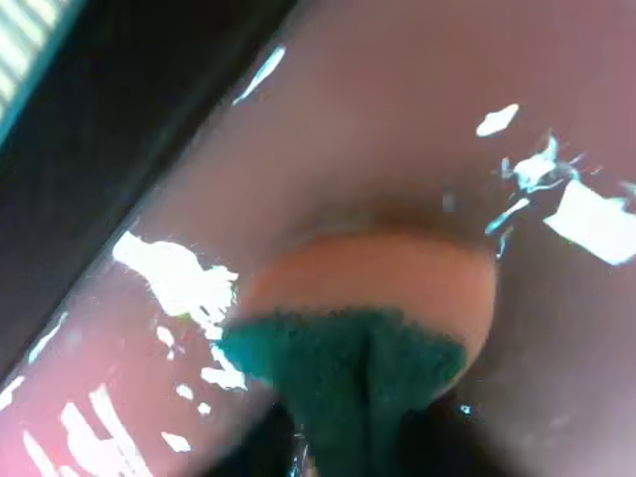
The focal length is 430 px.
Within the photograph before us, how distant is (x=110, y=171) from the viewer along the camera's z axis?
7.5 centimetres

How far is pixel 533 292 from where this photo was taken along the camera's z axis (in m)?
0.08

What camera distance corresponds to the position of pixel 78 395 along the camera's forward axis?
117 millimetres

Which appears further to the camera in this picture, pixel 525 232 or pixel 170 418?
pixel 170 418

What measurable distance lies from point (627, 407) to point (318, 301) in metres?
0.07

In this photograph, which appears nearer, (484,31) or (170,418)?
(484,31)

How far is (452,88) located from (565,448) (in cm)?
8.5

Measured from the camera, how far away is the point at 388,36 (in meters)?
0.07

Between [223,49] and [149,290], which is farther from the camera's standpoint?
[149,290]

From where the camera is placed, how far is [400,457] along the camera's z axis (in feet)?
0.23

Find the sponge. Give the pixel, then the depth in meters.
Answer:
[358,330], 0.069 meters

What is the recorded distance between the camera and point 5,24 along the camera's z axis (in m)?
0.09

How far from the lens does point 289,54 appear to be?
78mm

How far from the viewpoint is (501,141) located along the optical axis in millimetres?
76

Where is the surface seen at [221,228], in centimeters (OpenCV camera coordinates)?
(-2.0, -0.2, 9.3)

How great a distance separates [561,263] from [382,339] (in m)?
0.04

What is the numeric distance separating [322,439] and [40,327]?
77 mm

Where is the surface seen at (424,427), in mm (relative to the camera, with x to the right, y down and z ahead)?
(17, 30, 67)
